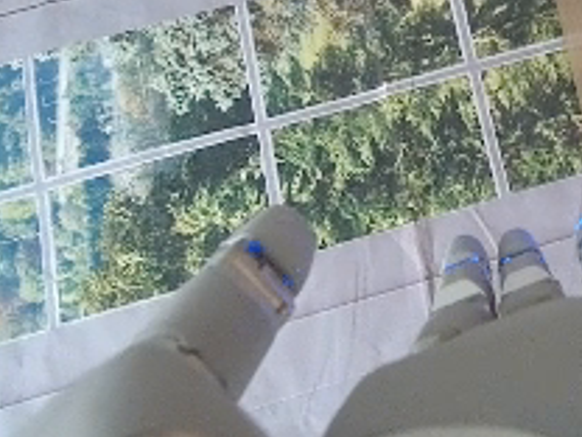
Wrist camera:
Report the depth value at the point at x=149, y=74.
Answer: 64.4 cm
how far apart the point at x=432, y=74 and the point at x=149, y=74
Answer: 25.9 cm
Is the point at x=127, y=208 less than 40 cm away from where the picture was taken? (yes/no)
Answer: no
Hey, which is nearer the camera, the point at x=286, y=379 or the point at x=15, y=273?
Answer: the point at x=286, y=379
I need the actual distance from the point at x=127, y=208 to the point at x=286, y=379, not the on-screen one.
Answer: 19.9 cm
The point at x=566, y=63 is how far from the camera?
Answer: 52.2 cm
